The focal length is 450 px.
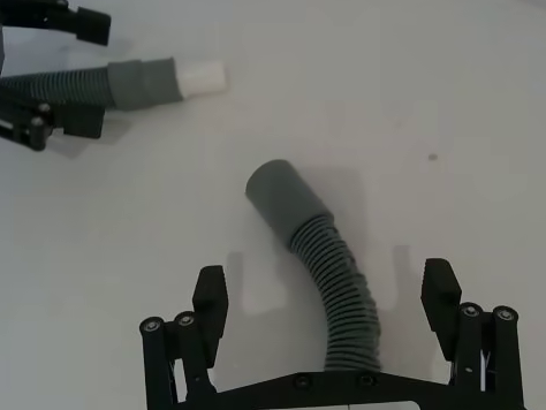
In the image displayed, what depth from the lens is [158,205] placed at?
0.781 ft

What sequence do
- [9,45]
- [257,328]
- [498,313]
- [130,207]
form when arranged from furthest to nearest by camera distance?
[9,45], [130,207], [257,328], [498,313]

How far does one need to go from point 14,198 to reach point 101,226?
0.179 feet

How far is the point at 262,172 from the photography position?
217 mm

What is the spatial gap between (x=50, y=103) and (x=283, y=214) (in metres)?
0.119

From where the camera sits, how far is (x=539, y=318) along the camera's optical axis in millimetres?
186

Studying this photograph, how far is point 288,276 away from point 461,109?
0.139 metres

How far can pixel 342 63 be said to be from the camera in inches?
11.05

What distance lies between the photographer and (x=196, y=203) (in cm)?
23.6

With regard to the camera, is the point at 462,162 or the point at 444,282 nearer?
the point at 444,282

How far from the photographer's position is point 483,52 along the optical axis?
27.4 centimetres

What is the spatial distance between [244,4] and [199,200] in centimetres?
16.1

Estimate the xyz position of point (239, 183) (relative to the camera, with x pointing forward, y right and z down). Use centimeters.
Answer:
(24.0, -1.7, -1.1)

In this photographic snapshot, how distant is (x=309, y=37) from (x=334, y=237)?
0.159 meters

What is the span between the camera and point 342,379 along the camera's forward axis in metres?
0.114

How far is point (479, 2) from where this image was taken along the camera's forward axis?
0.299m

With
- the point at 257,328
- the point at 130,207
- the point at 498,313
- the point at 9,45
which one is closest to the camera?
the point at 498,313

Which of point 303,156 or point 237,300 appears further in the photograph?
point 303,156

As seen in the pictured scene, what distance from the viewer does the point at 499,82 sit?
0.259 meters

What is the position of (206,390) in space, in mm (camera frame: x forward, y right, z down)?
(126, -19, 52)

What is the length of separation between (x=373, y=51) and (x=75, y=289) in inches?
8.56

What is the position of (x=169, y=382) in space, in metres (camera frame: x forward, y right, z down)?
(0.132, -0.030, 0.052)
